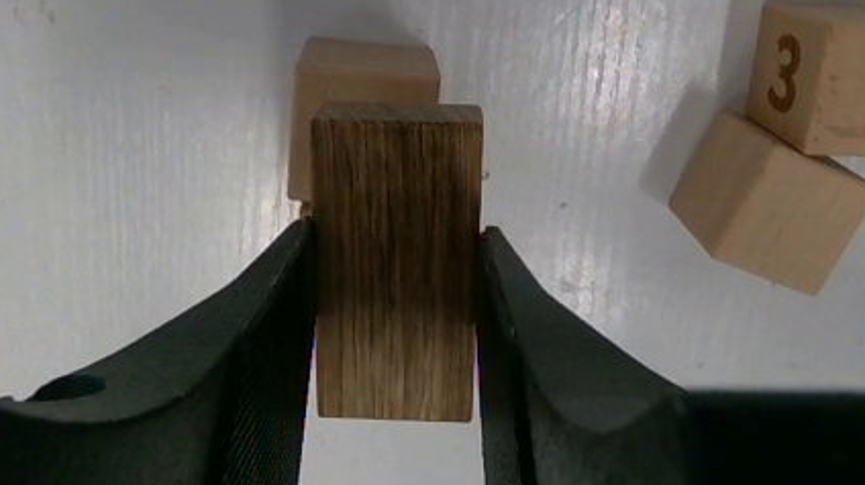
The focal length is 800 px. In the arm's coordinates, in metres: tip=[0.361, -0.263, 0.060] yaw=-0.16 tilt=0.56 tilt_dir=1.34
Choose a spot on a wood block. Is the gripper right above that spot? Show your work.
Wood block: pixel (396, 259)
Going straight down, the gripper lands at: (397, 240)
Offset right in the picture: about 0.000 m
Offset up in the picture: about 0.000 m
Picture right, in the arm's axes = (cos(yaw), sin(yaw)) = (cos(-0.16), sin(-0.16)) = (0.987, -0.159)
Picture up, in the arm's axes = (-sin(yaw), cos(yaw)) = (0.159, 0.987)
Move = offset right * picture right + offset up * picture up = 0.000 * (0.987, -0.159) + 0.000 * (0.159, 0.987) = (0.000, 0.000) m
Goal = tip + move = (0.361, -0.263) + (0.000, 0.000) = (0.361, -0.263) m
Distance to move = sqrt(0.000^2 + 0.000^2) = 0.000 m
Lined up (within 0.02 m)? 0.000 < 0.02, so yes
